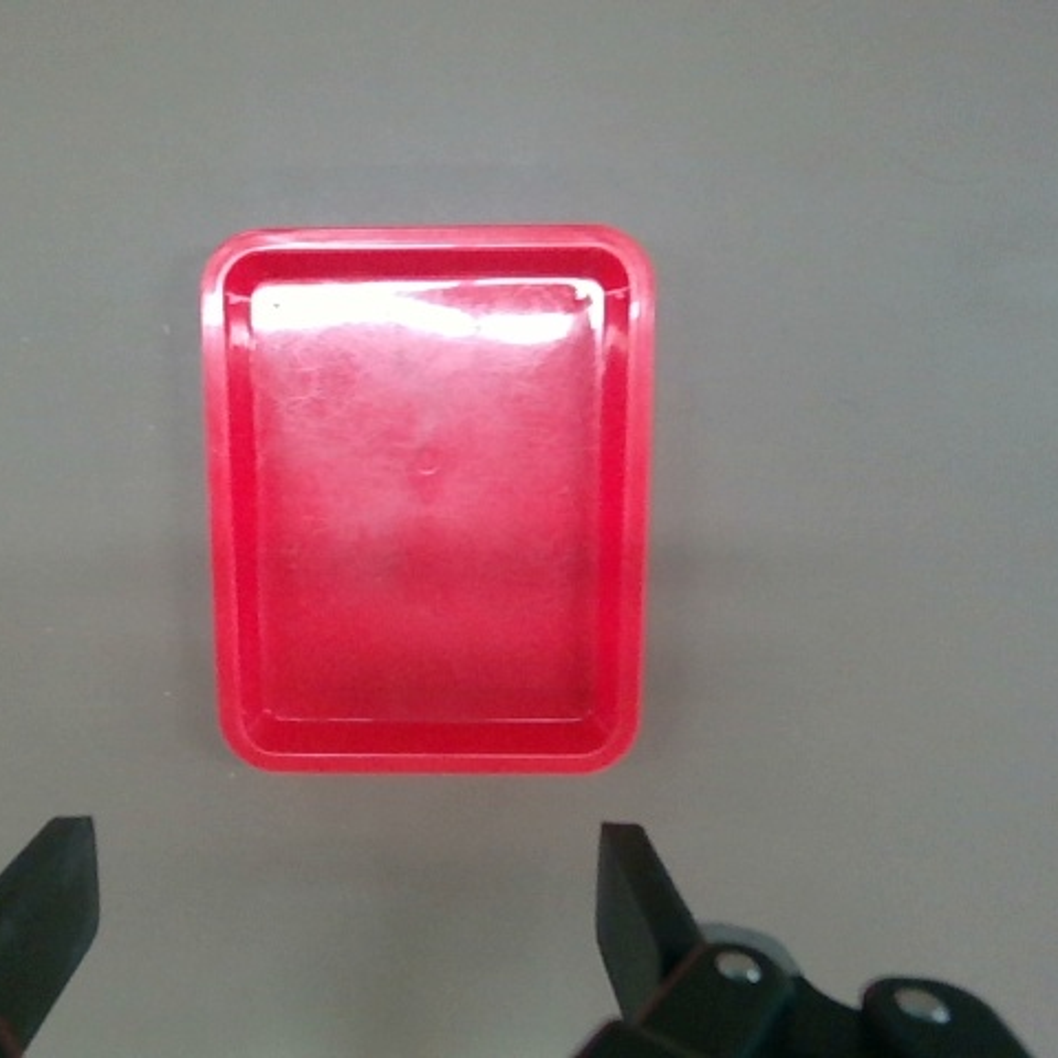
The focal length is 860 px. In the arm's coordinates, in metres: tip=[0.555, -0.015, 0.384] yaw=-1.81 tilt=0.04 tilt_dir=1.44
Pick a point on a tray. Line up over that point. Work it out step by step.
Tray: pixel (428, 497)
Going straight down, the gripper lands at: (413, 553)
Offset right in the image ≈ 0.011 m
Offset up in the image ≈ 0.036 m
Image right, in the arm's axes = (cos(yaw), sin(yaw)) = (cos(-1.81), sin(-1.81)) = (-0.237, -0.972)
Image up, in the arm's axes = (-sin(yaw), cos(yaw)) = (0.972, -0.237)
Move = offset right × image right + offset up × image up = 0.011 × (-0.237, -0.972) + 0.036 × (0.972, -0.237) = (0.032, -0.019) m
Target = tip + move = (0.555, -0.015) + (0.032, -0.019) = (0.587, -0.034) m
Distance to move = √(0.032² + (-0.019)²) = 0.037 m
Lined up already (within 0.02 m)? 0.037 ≥ 0.02, so no
